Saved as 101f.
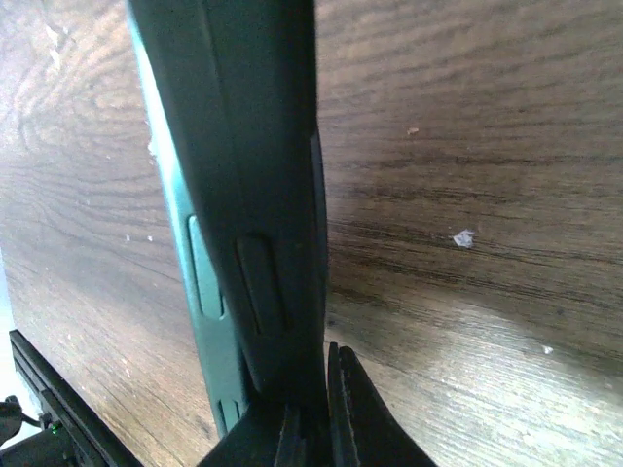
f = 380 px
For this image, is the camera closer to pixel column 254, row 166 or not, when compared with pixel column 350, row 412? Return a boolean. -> true
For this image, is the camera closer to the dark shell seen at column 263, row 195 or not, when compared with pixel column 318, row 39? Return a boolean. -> true
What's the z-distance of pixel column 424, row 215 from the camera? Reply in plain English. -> About 11.5 cm.
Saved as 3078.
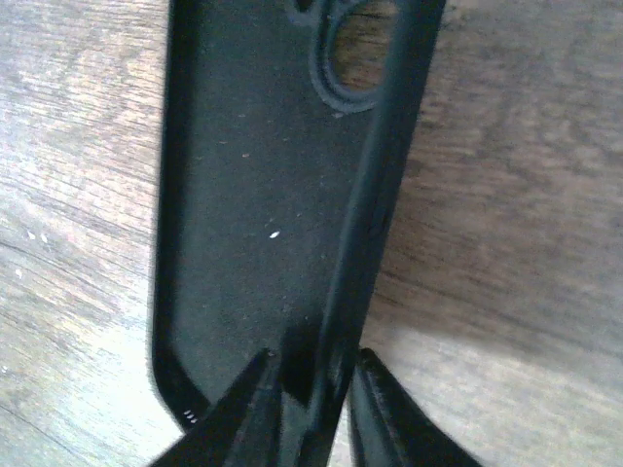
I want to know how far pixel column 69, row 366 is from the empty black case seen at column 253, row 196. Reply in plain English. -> The distance is about 13.8 cm.
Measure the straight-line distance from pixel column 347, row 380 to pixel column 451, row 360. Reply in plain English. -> Roughly 3.1 cm in a straight line.
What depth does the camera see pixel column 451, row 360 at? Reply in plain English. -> Close to 10.4 cm.
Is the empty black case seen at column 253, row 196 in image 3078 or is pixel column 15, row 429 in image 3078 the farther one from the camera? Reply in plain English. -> Pixel column 15, row 429 in image 3078 sits farther back.
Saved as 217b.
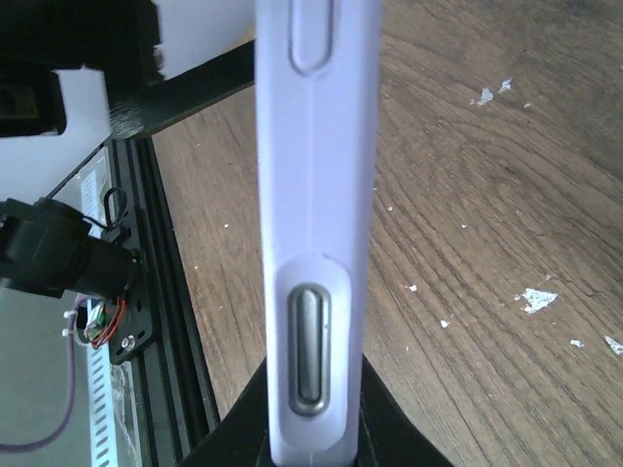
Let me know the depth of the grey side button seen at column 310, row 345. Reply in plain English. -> Around 5.3 cm.
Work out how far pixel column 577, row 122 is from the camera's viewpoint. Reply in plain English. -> Approximately 25.7 cm.
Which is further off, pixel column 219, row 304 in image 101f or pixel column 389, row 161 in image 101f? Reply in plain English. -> Pixel column 389, row 161 in image 101f.
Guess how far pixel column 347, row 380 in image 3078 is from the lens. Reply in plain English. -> That's 9.5 cm.
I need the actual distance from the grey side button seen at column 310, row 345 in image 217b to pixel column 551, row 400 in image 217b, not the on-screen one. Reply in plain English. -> Just about 22.1 cm.
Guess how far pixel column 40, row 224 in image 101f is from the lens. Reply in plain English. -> I'd say 40.0 cm.
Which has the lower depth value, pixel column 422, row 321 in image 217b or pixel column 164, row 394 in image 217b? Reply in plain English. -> Pixel column 422, row 321 in image 217b is in front.
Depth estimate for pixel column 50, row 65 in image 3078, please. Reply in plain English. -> Estimated at 13.7 cm.
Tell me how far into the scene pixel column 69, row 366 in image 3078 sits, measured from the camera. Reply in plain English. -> 17.7 cm, roughly.
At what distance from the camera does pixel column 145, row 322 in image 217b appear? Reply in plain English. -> It's about 39.5 cm away.
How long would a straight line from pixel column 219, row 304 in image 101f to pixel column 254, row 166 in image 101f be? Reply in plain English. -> It's about 2.6 cm.
